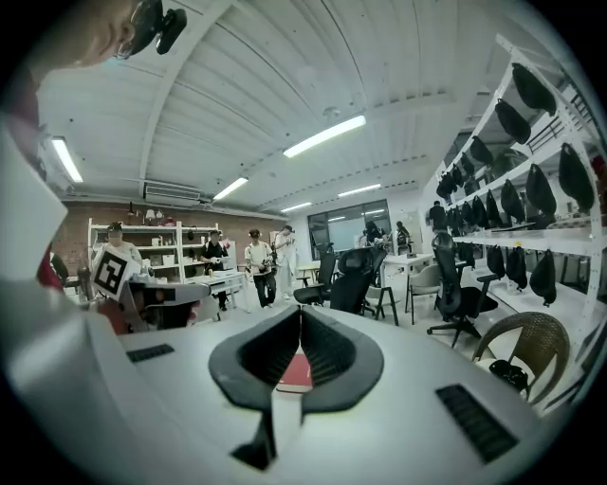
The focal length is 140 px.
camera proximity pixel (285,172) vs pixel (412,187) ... Pixel (285,172).
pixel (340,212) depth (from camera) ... 4.91 m.
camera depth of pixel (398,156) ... 2.62 m.
